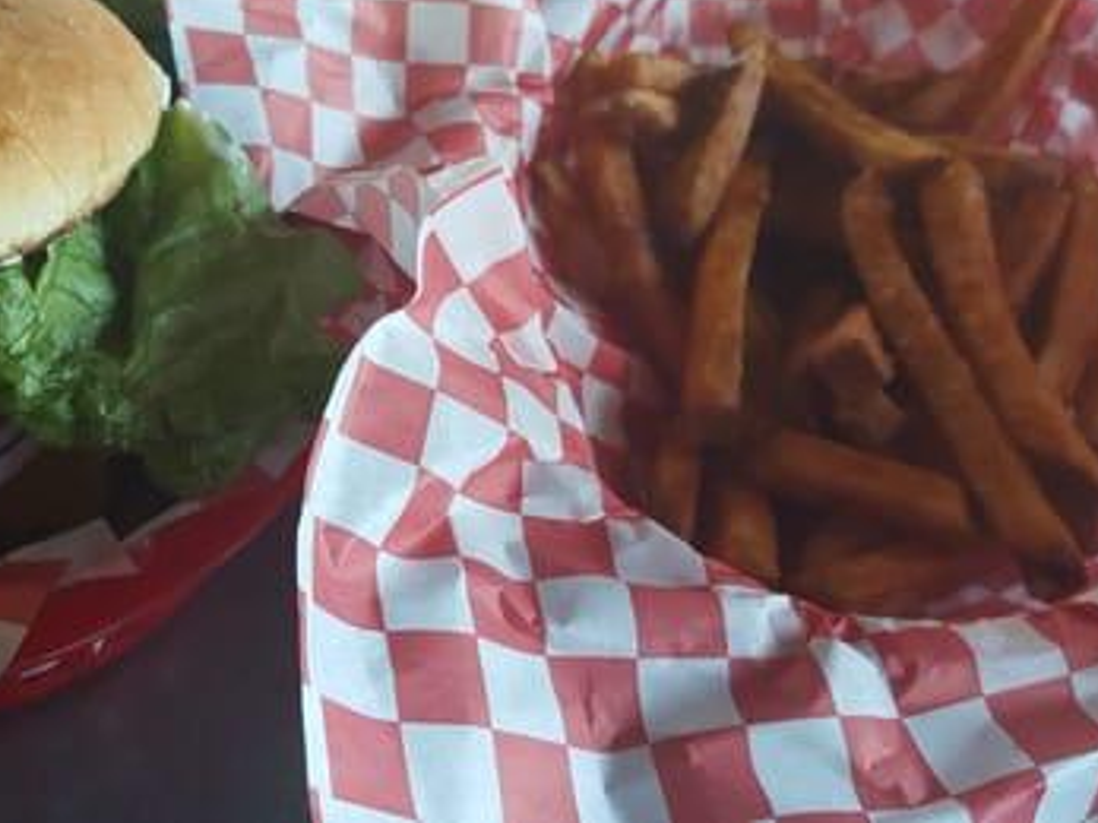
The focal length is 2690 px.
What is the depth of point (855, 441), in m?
0.470
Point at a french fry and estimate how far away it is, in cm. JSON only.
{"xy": [950, 384], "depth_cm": 46.2}
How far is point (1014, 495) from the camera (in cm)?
45.2
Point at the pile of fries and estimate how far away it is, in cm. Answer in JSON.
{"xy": [862, 314], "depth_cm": 46.8}
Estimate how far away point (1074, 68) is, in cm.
55.8
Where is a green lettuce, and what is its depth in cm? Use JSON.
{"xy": [39, 340], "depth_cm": 45.3}
